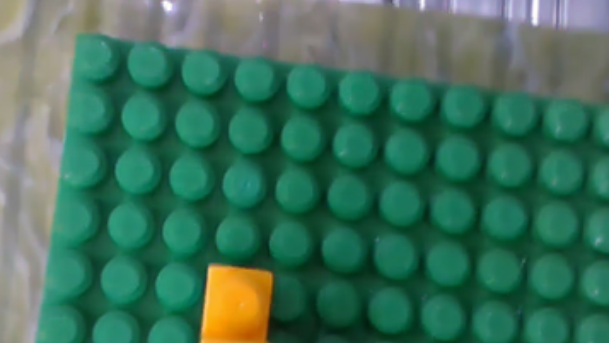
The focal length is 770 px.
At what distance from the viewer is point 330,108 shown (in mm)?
471

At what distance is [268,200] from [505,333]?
6.35 inches

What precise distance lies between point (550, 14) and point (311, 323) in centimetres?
28.3

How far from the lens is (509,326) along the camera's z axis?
0.470 m

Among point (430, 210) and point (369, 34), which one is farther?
point (369, 34)

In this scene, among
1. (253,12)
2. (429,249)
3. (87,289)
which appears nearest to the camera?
(87,289)

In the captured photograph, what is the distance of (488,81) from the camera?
550mm

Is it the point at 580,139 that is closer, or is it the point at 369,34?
the point at 580,139

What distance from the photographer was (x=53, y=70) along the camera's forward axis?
1.631 ft

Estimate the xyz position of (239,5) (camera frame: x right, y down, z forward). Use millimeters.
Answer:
(-44, -112, 524)

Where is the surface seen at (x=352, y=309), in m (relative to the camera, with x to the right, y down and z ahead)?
(0.028, 0.081, 0.454)

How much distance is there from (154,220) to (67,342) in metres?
0.085

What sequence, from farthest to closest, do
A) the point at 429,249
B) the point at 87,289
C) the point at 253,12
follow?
the point at 253,12 > the point at 429,249 > the point at 87,289

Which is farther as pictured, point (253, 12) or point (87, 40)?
point (253, 12)

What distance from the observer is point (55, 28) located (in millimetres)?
500

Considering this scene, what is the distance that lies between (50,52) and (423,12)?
0.256m

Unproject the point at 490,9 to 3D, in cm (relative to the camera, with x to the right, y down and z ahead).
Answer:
(12.9, -11.3, 55.9)

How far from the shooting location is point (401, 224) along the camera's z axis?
1.527ft

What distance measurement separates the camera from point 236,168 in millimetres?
451

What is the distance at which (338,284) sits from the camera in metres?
0.455

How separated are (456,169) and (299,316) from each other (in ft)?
0.424

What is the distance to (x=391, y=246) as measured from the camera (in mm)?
463

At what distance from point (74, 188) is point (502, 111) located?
0.859ft
